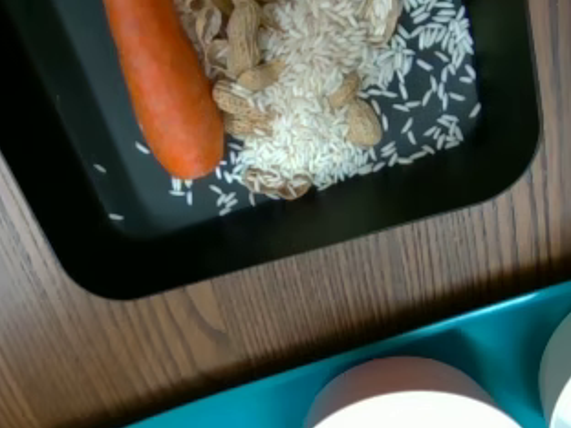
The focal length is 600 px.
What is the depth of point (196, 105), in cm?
22.1
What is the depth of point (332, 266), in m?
0.28
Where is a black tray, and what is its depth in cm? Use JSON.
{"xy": [10, 0], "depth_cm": 22.7}
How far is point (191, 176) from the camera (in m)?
0.24
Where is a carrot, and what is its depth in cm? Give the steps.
Location: (180, 121)
Opposite edges: (123, 70), (191, 46)
Size in pixels = √((191 - 123)² + (70 - 46)²) = 72 px
Real size ≈ 2.6 cm
Depth = focal length · real size / size in pixels = 600 · 2.6 / 72 = 21.7 cm
